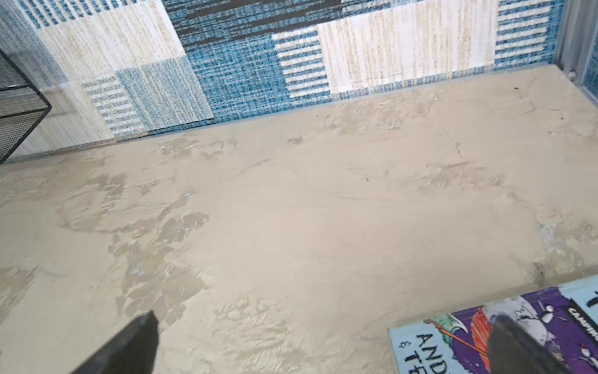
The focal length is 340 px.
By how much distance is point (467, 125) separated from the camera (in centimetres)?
40.2

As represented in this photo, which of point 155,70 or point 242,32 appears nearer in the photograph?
point 242,32

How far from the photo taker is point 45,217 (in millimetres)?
517

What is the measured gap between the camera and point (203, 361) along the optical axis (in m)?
0.31

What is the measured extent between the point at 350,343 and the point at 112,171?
0.45 meters

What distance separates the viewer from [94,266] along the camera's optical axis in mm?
423

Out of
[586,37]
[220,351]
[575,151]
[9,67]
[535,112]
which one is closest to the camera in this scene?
[220,351]

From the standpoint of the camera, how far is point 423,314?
0.924ft

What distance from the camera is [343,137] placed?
451 mm

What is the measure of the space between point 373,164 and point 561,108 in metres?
0.23

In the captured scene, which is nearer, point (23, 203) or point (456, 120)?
point (456, 120)

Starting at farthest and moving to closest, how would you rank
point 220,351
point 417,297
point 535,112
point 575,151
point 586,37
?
point 586,37, point 535,112, point 575,151, point 220,351, point 417,297

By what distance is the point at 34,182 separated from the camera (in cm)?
59.2

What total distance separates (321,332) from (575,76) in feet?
1.55

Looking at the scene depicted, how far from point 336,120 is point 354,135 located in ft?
0.14

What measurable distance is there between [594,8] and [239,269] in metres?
0.52

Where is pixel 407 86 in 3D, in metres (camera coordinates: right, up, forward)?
(0.175, 0.152, 0.522)

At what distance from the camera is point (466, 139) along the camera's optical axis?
0.39m

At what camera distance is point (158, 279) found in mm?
383

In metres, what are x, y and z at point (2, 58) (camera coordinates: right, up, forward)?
(-0.451, 0.187, 0.533)

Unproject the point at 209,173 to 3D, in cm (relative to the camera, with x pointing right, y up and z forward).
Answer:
(-12.2, 2.0, 47.9)

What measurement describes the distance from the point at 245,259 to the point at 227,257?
22 millimetres

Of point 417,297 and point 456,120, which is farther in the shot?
point 456,120
